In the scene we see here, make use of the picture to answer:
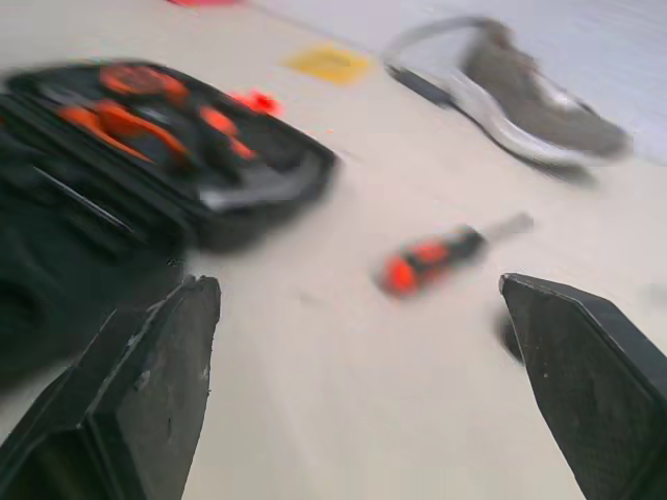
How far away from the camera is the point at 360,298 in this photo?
9.81 inches

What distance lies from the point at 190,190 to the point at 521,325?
232 mm

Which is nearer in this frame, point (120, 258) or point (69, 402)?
point (69, 402)

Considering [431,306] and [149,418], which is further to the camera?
[431,306]

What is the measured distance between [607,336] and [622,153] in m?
0.476

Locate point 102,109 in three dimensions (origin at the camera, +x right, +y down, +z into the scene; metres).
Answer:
(-0.174, -0.108, 0.313)

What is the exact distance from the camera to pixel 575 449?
72 mm

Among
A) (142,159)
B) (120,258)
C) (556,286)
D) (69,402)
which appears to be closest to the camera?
(69,402)

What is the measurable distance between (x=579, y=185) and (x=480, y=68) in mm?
206

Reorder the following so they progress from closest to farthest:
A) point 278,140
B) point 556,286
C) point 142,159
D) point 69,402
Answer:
point 69,402 < point 556,286 < point 142,159 < point 278,140

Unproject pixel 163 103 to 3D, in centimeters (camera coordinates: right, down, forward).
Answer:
(-14.5, -12.7, 35.3)

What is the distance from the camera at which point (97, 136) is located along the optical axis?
28.5cm

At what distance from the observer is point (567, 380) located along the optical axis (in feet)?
0.245

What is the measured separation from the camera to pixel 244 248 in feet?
0.848

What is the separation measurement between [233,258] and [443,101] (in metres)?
0.460

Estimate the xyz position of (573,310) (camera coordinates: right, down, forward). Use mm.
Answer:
(42, 10, 73)

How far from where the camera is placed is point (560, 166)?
1.633ft

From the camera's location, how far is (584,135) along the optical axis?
1.481ft

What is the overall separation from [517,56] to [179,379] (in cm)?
58.5

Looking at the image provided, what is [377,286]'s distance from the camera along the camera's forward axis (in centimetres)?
26.1

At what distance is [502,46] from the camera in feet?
1.791

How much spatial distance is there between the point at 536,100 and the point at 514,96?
27mm

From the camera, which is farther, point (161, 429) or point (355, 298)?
point (355, 298)
